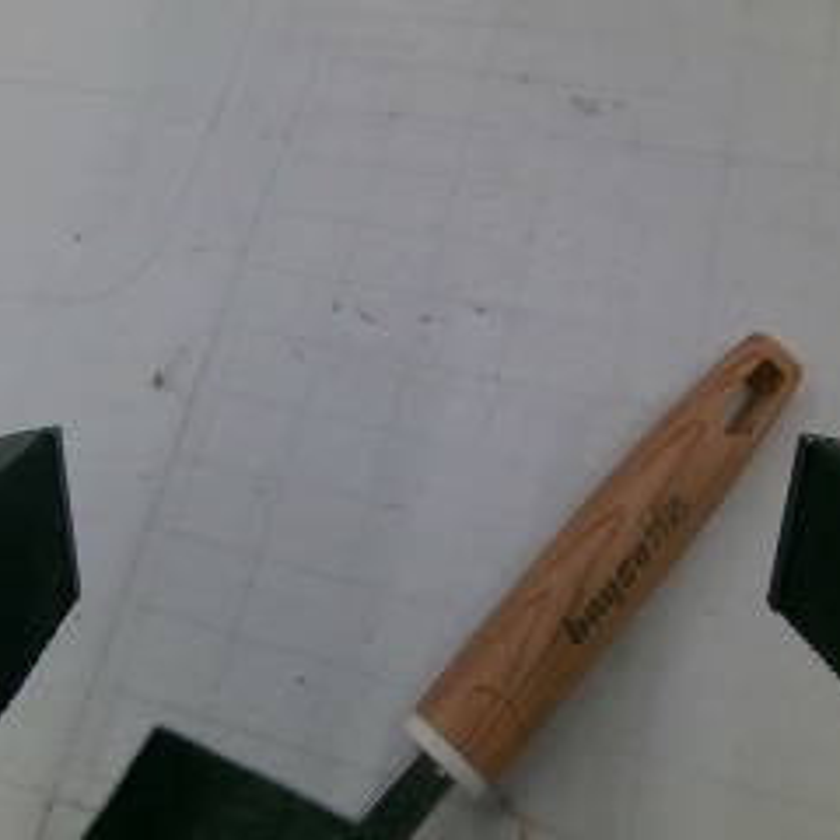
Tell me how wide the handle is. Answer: About 22 millimetres
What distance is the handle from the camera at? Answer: About 155 millimetres
